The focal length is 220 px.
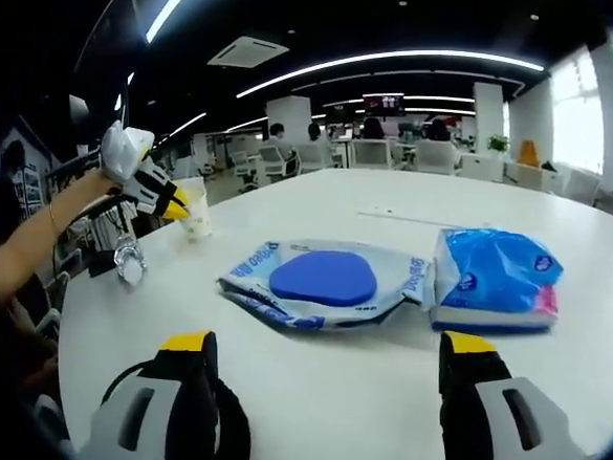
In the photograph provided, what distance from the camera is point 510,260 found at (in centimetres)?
12.7

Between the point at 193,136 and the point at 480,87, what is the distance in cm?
722.0

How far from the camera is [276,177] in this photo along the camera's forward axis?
12.273 feet

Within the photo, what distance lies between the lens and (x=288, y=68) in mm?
3858

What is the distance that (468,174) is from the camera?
2381 millimetres

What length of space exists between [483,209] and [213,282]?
560 millimetres

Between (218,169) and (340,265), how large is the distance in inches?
212.50

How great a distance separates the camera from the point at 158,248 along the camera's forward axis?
389 millimetres

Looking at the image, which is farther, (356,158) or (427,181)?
(356,158)

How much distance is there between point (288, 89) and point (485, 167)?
15.766 ft

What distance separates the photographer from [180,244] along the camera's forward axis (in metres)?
0.39

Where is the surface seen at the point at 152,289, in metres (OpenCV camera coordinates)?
(-0.221, 0.082, 0.251)

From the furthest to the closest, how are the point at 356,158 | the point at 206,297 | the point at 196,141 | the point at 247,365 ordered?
1. the point at 196,141
2. the point at 356,158
3. the point at 206,297
4. the point at 247,365

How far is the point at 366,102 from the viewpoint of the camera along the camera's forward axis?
3192 mm

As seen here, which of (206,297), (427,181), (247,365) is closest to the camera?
(247,365)

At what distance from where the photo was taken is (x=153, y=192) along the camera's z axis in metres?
0.29

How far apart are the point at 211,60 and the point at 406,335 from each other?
429.3cm

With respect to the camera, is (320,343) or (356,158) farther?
(356,158)

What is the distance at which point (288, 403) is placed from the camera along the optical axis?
0.11 metres

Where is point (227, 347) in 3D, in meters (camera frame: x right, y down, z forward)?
(-0.070, 0.100, 0.164)

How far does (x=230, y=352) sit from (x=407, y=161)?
9.837 ft

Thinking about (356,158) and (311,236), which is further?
(356,158)

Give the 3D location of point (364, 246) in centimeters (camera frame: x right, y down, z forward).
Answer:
(6.6, 1.9, 24.9)
